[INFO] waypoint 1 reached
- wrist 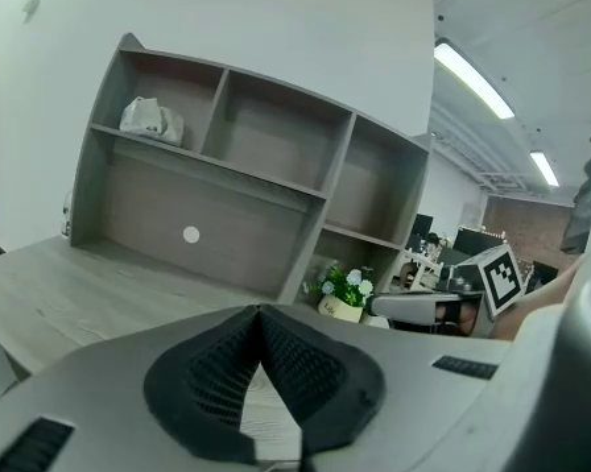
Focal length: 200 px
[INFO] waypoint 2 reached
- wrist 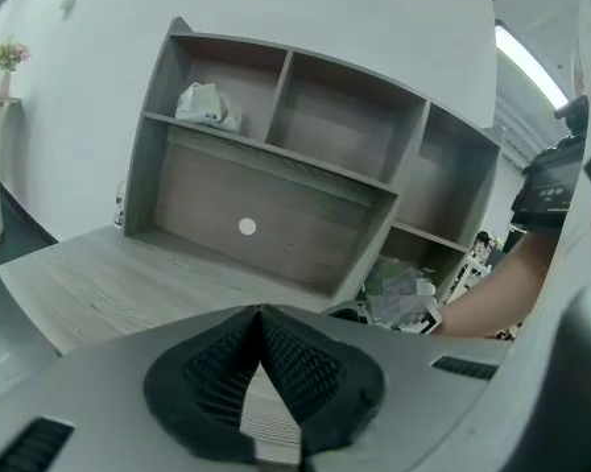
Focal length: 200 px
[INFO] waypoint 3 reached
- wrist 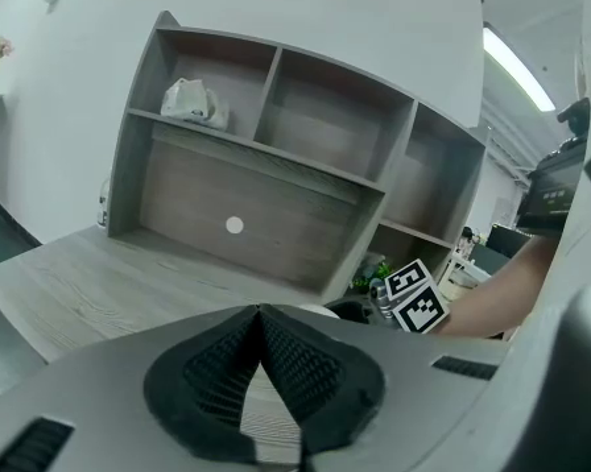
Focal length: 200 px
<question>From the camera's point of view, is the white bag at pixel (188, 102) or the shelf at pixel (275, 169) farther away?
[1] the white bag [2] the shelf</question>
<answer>2</answer>
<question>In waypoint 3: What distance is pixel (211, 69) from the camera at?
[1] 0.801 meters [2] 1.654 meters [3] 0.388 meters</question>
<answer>3</answer>
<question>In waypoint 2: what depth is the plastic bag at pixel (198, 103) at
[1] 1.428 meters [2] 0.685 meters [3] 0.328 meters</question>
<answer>3</answer>
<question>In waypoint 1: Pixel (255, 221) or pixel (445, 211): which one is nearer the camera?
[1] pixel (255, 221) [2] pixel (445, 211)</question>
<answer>1</answer>
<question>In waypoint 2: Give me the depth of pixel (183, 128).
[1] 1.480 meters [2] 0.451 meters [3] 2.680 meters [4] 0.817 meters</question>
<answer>2</answer>
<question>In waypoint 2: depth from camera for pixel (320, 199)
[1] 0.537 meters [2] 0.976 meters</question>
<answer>1</answer>
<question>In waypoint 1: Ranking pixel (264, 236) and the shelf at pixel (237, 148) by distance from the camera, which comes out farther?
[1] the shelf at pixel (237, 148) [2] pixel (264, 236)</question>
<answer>2</answer>
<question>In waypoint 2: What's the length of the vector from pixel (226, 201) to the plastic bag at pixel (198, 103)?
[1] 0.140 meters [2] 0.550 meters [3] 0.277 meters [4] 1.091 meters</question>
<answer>3</answer>
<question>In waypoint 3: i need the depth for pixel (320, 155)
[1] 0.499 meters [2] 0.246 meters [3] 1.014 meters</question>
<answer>1</answer>
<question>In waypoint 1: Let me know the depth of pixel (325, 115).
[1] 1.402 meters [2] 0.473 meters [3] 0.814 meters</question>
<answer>2</answer>
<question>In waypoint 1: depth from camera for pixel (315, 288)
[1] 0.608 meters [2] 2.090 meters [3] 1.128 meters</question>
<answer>1</answer>
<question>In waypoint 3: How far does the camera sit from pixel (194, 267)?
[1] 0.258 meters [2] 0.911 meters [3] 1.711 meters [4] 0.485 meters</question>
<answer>4</answer>
